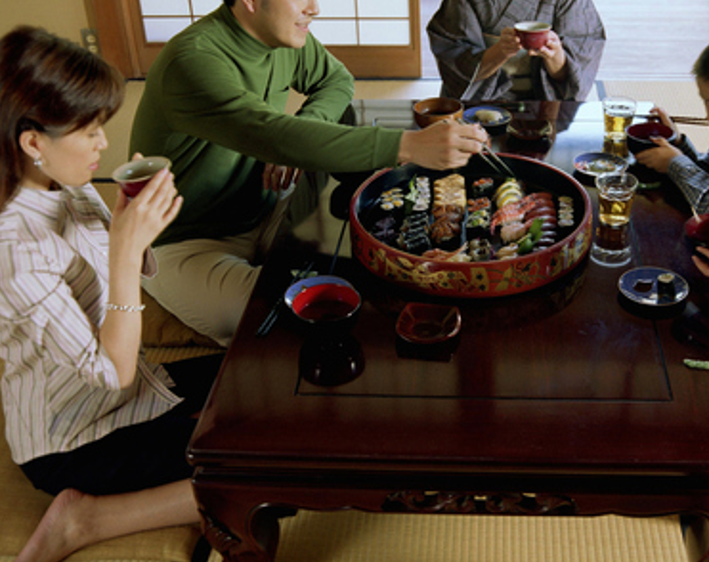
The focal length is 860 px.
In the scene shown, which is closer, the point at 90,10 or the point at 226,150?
the point at 226,150

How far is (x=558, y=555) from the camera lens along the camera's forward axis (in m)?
2.06

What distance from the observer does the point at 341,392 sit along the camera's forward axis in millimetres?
1709

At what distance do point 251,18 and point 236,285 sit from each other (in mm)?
808

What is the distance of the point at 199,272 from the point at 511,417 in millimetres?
1301

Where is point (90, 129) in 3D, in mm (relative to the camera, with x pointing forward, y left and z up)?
(1911, 558, 327)

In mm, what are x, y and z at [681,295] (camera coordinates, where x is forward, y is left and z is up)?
(1844, -726, -33)

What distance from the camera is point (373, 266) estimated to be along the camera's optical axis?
6.62 ft

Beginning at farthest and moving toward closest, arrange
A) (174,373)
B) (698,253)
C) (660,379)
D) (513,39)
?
(513,39) → (174,373) → (698,253) → (660,379)

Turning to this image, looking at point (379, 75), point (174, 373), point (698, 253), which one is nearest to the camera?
point (698, 253)

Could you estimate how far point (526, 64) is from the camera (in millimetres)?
3379

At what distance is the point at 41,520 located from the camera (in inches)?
85.3

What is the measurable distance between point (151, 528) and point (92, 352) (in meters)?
0.53

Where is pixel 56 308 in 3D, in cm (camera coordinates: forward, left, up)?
(187, 61, -5)

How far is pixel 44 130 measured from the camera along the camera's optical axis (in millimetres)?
1856

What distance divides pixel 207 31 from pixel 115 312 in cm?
105

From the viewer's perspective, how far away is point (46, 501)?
7.56 feet

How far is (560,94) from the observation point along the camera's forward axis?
3.35 metres

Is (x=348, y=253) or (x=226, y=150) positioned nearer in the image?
(x=348, y=253)

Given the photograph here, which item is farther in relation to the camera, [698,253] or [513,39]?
[513,39]

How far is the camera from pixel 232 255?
2.71 m

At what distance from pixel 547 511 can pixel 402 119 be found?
1688mm

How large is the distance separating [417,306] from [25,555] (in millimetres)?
1062
